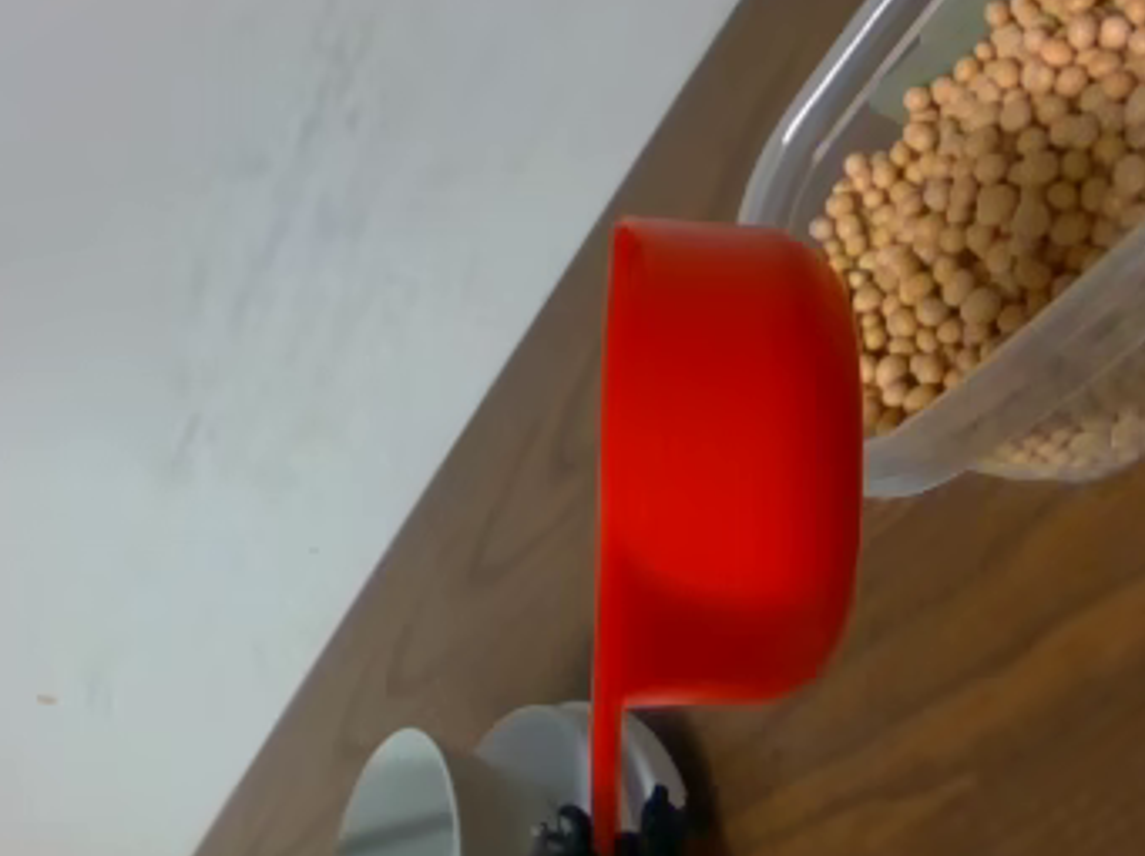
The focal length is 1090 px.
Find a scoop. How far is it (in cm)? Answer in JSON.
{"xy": [730, 401], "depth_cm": 10.0}
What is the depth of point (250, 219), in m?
0.520
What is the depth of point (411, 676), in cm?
62.1
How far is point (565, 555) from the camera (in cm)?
48.9
